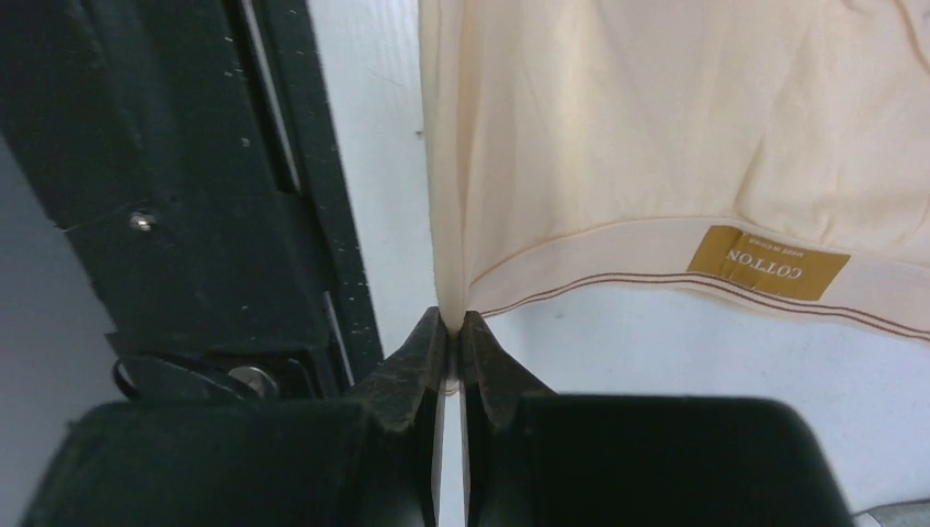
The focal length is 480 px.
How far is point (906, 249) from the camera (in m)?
0.190
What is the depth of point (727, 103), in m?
0.176
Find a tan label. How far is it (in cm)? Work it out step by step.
Location: (789, 271)
Edges: (698, 247), (832, 280)
Size in the image = sqrt((832 - 698)**2 + (280 - 247)**2) = 138 px
Real size ~ 5.8 cm
Distance from the camera = focal length * real size / size in the image = 480 * 5.8 / 138 = 20.2 cm
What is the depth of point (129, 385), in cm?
29.6
